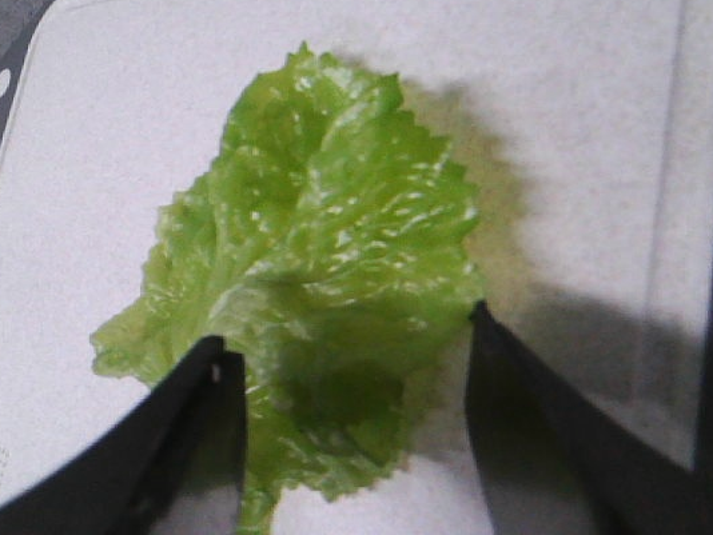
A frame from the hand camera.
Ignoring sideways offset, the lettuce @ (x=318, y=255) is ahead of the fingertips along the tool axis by 0.9 in.
